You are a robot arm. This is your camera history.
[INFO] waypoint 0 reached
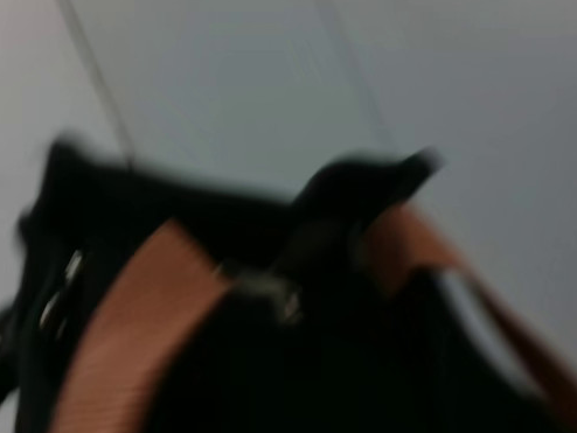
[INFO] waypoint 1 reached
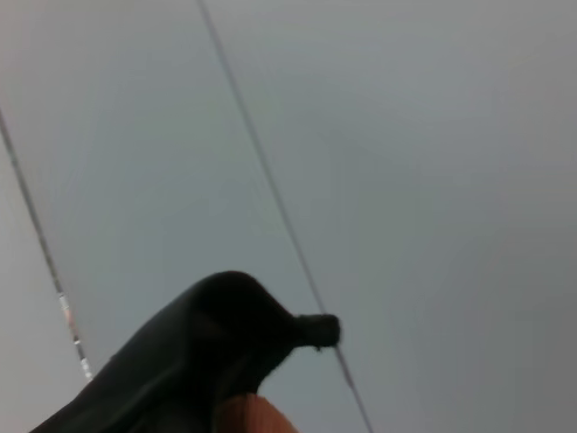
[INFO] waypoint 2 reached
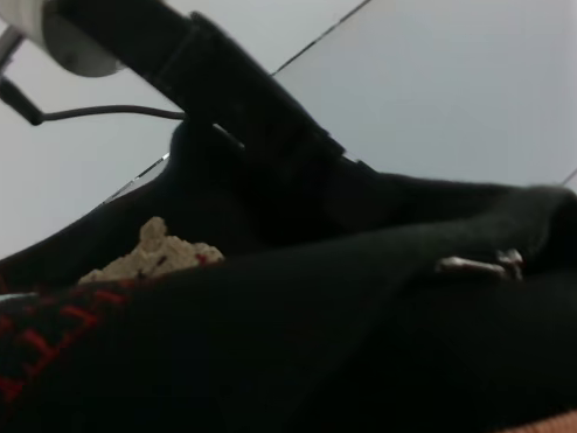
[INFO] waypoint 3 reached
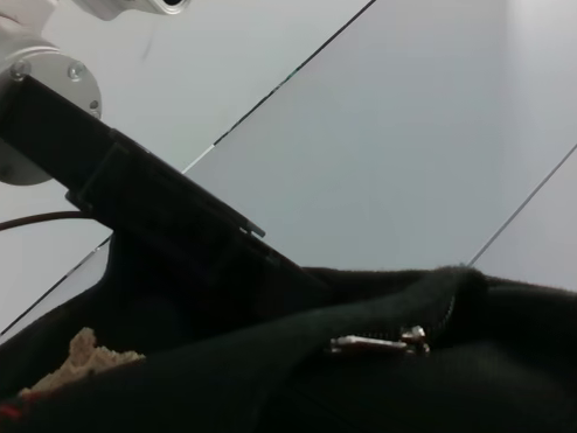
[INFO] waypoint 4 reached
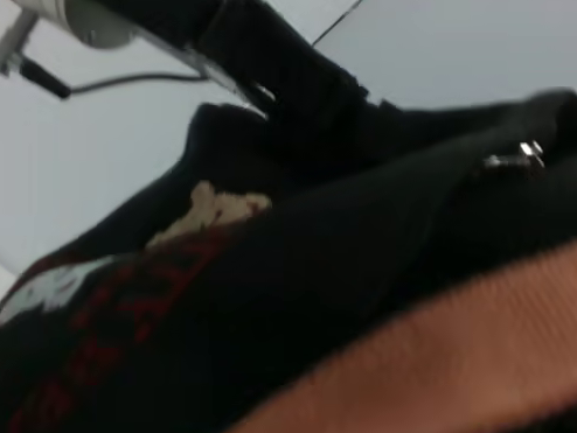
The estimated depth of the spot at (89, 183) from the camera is 82.6 centimetres.
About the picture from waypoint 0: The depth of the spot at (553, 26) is 46.5 centimetres.
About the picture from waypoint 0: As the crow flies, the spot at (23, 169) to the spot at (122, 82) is 14.8 centimetres.
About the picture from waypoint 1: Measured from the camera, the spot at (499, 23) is 49.3 centimetres away.
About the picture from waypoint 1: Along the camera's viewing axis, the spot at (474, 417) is 53.8 centimetres out.
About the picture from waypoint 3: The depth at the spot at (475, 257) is 71.4 centimetres.
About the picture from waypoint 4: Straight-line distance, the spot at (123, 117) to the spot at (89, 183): 8.8 centimetres.
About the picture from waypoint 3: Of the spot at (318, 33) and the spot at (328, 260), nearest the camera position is the spot at (328, 260).
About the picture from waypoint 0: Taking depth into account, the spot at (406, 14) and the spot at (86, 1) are 43.5 centimetres apart.
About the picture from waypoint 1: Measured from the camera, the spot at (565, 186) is 47.8 centimetres away.
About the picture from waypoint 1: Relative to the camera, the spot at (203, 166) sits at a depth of 68.4 centimetres.
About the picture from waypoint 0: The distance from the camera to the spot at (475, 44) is 50.4 centimetres.
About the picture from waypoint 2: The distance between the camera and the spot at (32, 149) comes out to 78.1 centimetres.
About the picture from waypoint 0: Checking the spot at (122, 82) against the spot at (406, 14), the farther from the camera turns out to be the spot at (122, 82).
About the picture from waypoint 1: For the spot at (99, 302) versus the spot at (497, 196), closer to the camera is the spot at (497, 196).
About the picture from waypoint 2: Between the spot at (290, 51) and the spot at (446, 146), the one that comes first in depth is the spot at (446, 146).
